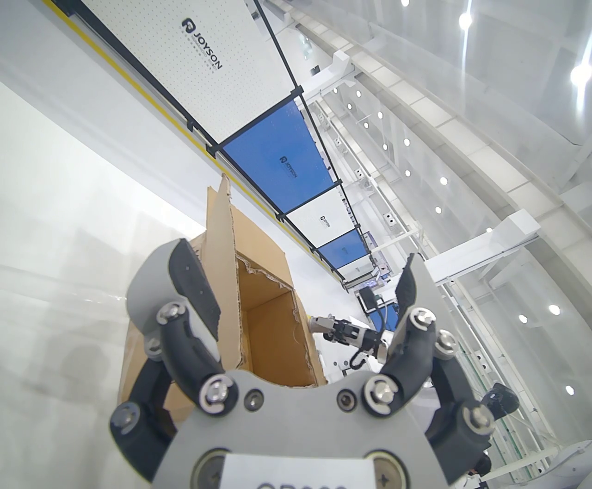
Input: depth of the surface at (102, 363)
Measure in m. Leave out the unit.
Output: 0.27
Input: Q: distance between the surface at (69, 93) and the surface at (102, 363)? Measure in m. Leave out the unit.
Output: 1.59
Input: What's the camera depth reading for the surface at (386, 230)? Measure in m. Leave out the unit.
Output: 8.56
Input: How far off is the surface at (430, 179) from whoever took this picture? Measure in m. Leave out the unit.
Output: 8.52
